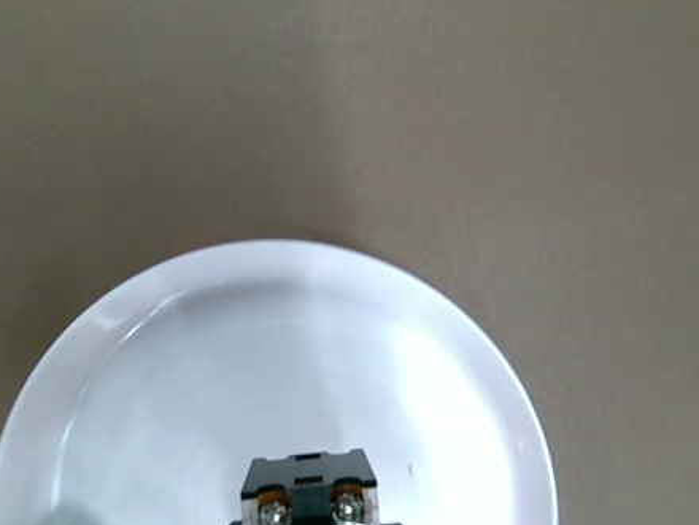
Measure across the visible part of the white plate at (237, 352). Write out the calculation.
Real size ≈ 17.3 cm
Edges: (0, 441), (537, 424)
Apparent size = sqrt((537 - 0)^2 + (441 - 424)^2) = 537 px
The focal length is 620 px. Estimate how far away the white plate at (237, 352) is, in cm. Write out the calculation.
Distance = focal length * real size / apparent size = 620 * 17.3 / 537 = 20.0 cm
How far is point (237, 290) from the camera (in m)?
0.20
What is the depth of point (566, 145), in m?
0.22
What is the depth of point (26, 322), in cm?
21.2
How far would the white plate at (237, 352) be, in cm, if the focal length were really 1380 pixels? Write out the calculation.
Distance = focal length * real size / apparent size = 1380 * 17.3 / 537 = 44.5 cm
